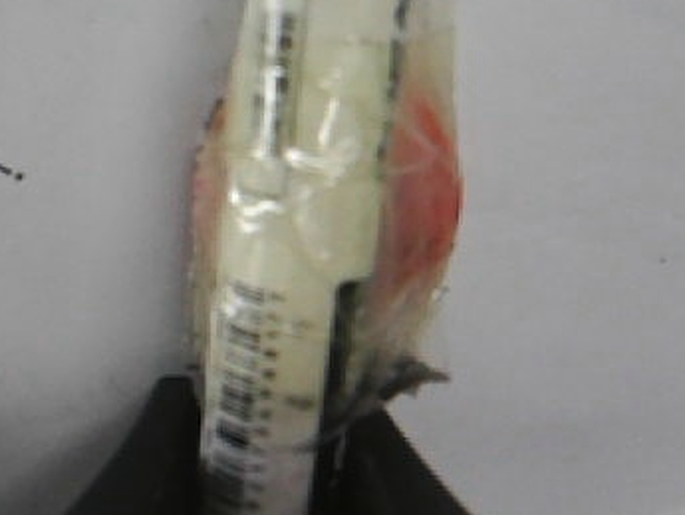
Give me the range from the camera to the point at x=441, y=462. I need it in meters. 0.136m
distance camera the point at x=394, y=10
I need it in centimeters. 8.4cm
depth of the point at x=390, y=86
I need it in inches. 3.4in
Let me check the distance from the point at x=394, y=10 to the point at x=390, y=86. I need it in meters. 0.007m
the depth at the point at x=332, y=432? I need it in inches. 3.9in
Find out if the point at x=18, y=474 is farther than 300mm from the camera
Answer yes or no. No
